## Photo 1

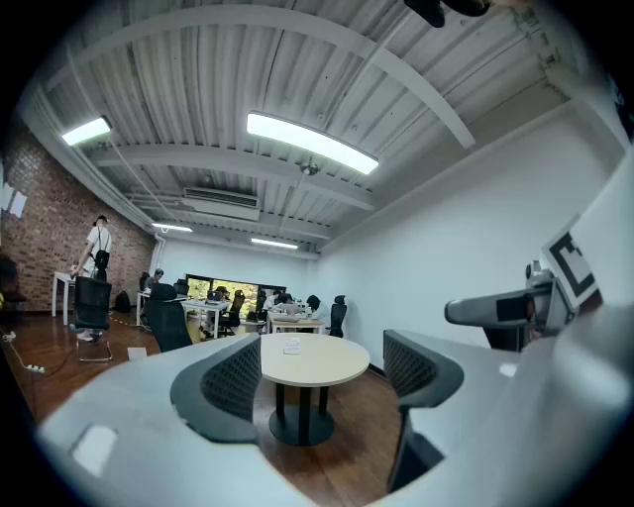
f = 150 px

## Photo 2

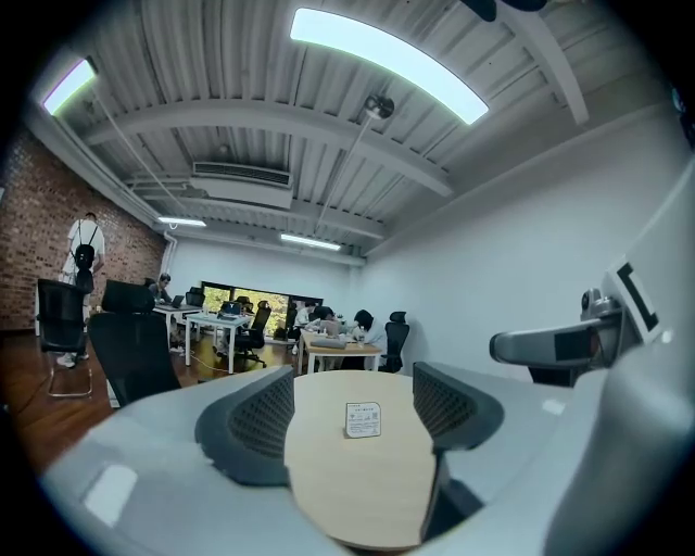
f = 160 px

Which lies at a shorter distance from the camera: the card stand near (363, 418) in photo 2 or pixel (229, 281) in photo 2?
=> card stand near (363, 418) in photo 2
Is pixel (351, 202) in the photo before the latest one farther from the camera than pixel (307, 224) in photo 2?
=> no
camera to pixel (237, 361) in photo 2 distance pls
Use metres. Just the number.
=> 2.24
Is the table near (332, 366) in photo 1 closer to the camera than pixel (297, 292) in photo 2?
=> yes
